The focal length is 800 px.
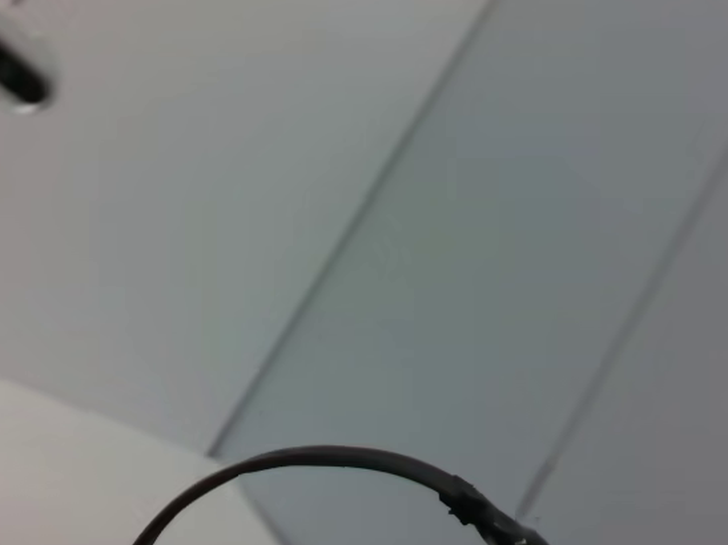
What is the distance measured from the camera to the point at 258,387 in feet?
2.997

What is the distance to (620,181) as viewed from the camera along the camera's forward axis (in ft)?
2.204

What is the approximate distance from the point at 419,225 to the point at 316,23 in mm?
236

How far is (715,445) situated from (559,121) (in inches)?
13.47

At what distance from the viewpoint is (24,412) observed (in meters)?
0.718

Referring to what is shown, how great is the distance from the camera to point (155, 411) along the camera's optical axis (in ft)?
2.840

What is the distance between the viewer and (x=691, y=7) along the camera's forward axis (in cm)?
69.2

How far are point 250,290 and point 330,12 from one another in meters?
0.308

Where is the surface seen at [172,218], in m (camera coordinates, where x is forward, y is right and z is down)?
(0.816, -0.195, -0.055)

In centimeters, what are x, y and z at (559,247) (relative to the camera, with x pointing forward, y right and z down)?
(68.9, 16.6, -2.1)

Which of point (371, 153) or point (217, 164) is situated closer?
point (217, 164)

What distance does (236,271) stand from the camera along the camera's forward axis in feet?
2.852

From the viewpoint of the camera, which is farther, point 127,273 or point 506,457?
point 127,273

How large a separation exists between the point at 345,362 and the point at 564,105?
0.330m

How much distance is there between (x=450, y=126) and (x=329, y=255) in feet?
0.650

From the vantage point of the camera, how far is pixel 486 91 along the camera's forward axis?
85.0 centimetres

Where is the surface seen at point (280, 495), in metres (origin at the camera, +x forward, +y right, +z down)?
(0.809, -0.084, 0.223)

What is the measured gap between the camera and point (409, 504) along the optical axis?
688 mm

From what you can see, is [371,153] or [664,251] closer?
[664,251]

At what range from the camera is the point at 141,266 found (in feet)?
2.672

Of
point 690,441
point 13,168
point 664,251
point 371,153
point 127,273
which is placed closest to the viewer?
point 690,441

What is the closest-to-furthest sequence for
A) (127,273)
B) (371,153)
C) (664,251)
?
(664,251) < (127,273) < (371,153)

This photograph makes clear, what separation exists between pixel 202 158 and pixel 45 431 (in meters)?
0.299
